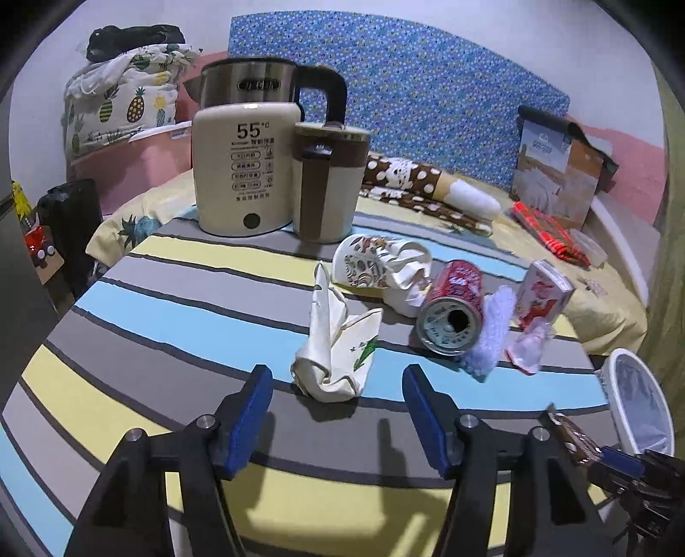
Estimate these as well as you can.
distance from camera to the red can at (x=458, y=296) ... 167 millimeters
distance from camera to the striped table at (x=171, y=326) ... 180 millimeters
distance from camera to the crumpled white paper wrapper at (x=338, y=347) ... 164 millimeters
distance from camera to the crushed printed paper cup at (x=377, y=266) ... 206 millimeters
